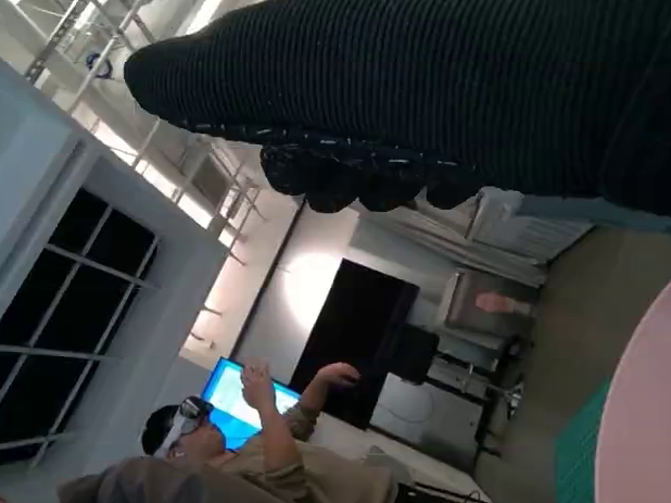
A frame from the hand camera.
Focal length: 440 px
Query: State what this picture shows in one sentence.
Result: A tilted view of a workroom shows a person in a headset with raised hands near a bright screen, with a black ribbed glove-like shape in the foreground.
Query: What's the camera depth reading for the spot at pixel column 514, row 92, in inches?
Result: 2.5 in
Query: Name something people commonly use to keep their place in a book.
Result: A bookmark
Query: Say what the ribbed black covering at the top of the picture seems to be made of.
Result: Ribbed knit fabric
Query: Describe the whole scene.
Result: The view is tilted, showing an indoor room with a person wearing a white and dark headset and raising both hands. Behind them are a lit screen, a large dark panel and some equipment, while a black ribbed glove-like shape fills the top of the view. A dark window with bars is on the left, and pink and green surfaces show at the right edge.
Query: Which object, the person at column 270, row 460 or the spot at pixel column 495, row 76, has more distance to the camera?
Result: the person at column 270, row 460
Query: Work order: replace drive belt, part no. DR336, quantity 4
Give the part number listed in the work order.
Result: DR336
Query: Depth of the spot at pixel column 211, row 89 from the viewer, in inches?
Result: 3.2 in
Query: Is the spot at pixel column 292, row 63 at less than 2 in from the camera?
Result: no
